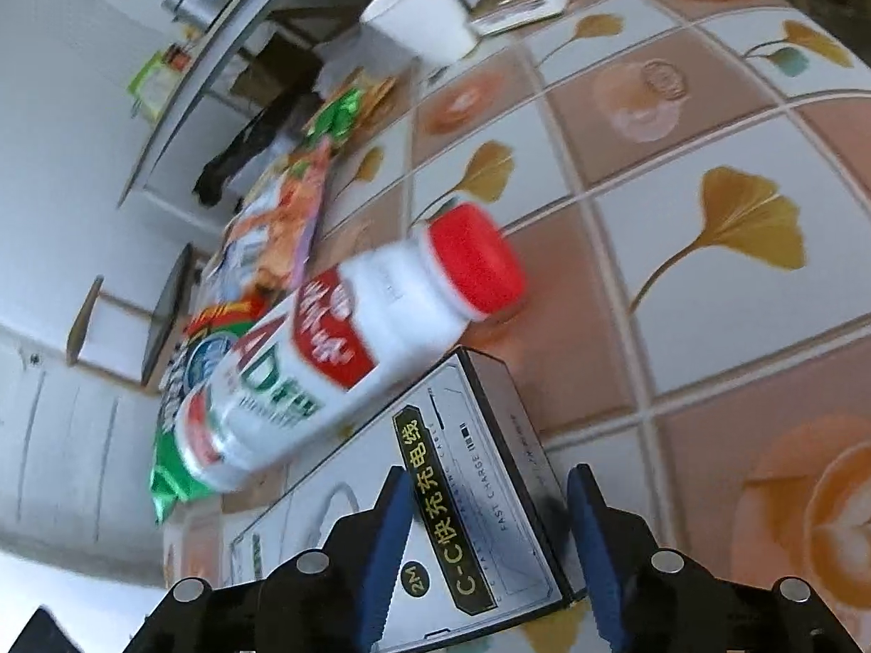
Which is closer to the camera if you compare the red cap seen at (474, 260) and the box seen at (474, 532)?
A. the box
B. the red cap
A
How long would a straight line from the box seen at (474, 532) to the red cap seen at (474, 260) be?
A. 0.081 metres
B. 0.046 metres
A
